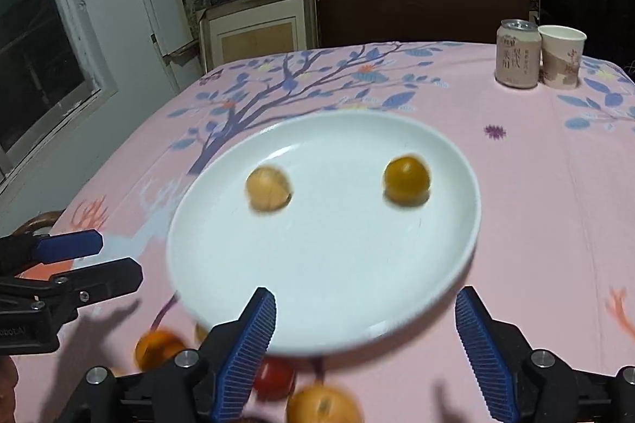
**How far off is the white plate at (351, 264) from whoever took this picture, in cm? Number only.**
24.3

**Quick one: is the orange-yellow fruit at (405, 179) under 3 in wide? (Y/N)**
Y

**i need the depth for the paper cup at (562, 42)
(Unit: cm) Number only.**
35.2

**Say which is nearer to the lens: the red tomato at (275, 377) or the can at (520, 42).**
red tomato

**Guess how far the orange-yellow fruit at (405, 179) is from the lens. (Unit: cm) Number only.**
25.6

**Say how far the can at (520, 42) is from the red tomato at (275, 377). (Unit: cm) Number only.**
45.2

